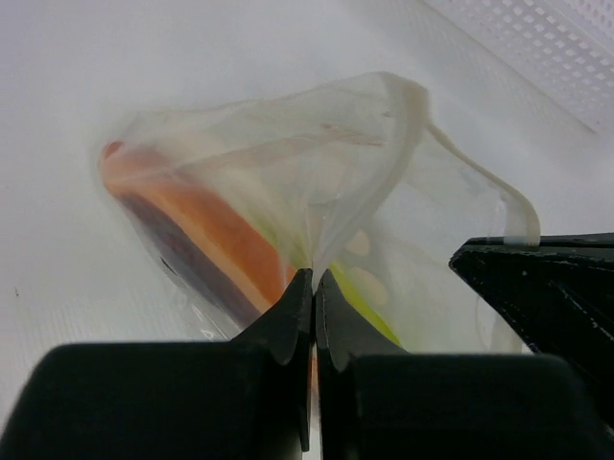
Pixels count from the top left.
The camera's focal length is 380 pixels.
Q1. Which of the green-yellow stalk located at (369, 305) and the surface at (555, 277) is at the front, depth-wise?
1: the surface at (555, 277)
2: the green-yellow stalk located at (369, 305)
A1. 1

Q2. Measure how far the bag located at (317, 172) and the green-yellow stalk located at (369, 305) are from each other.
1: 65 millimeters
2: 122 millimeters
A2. 2

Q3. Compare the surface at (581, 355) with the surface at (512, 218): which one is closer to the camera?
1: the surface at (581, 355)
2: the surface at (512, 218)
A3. 1

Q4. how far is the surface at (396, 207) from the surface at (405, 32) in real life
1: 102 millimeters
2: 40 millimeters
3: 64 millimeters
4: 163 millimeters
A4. 4

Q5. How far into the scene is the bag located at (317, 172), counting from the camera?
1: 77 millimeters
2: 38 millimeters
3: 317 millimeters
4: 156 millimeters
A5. 3

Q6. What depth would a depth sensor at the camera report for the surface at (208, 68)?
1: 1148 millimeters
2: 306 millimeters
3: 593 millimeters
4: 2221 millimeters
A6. 2

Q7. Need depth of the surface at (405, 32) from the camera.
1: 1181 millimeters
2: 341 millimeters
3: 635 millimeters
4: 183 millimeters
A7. 2

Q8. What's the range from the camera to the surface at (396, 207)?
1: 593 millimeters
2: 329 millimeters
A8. 2

